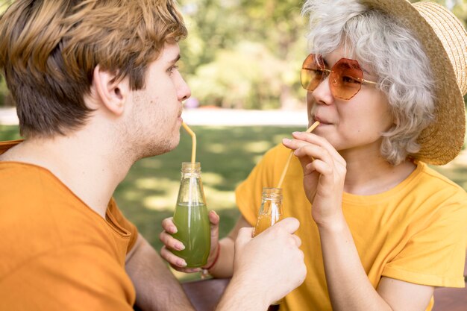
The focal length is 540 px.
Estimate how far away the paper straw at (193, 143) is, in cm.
76.1
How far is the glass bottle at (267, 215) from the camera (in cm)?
68.8
